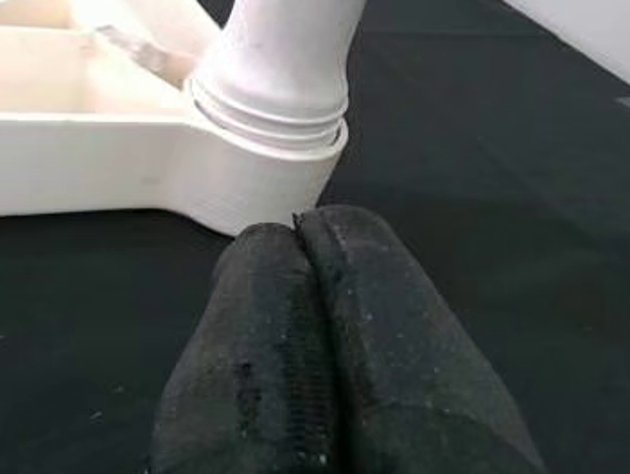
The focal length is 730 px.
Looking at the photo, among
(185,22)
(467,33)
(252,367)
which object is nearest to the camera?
(252,367)

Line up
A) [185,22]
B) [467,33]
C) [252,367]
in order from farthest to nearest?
[467,33]
[185,22]
[252,367]

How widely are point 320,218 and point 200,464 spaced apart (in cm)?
4.0

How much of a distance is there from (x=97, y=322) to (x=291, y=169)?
7.3 centimetres

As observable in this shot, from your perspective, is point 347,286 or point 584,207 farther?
point 584,207

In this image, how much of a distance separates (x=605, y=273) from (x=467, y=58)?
0.631 feet

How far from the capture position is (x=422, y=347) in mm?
67

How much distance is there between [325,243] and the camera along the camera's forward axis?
0.273 ft

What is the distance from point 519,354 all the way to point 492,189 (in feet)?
0.336

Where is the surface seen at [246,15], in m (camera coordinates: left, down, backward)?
(0.019, -0.064, -0.205)

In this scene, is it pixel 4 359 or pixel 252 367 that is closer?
pixel 252 367

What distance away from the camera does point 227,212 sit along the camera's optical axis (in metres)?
0.236

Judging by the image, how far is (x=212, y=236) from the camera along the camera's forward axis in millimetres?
245

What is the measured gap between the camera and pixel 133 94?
0.212m

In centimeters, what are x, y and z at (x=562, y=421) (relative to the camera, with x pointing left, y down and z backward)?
(-7.6, 5.6, -23.5)

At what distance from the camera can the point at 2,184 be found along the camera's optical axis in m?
0.201

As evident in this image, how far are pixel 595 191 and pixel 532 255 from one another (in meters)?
0.088

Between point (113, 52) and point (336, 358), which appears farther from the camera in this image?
point (113, 52)

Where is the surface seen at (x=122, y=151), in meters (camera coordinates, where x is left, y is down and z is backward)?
(0.057, -0.025, -0.212)

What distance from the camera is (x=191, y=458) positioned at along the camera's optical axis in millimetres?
60

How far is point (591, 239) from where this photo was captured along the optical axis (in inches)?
12.79

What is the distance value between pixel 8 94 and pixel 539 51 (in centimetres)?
39.5

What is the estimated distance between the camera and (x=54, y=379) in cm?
18.6
